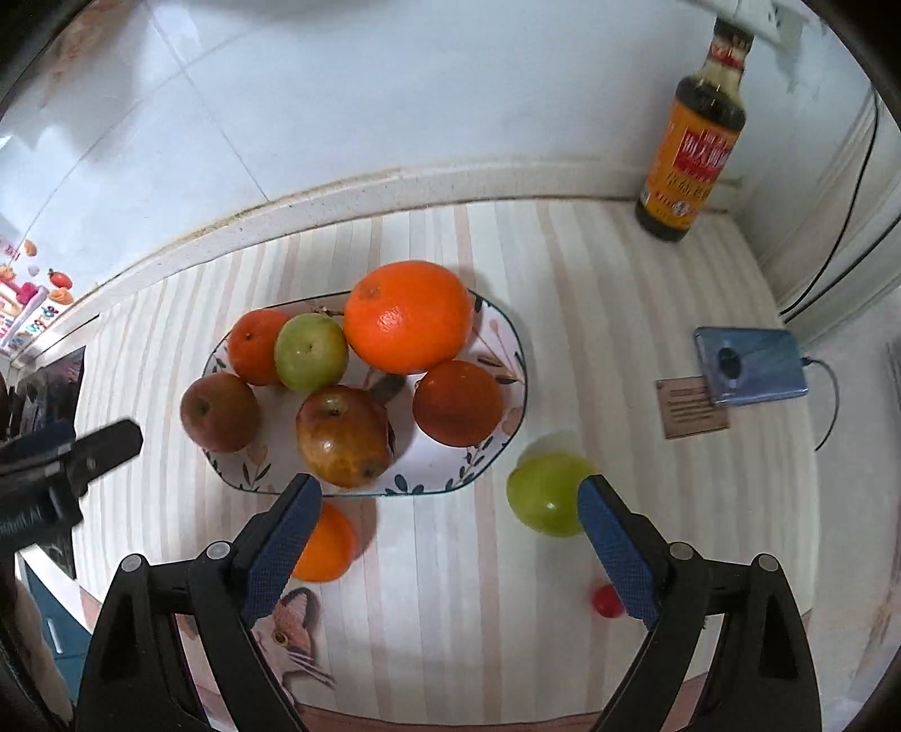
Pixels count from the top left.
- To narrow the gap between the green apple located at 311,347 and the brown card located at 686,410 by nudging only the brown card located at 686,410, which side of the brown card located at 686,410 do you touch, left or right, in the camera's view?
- Right.
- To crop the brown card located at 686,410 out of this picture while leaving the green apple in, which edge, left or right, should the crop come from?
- Right.
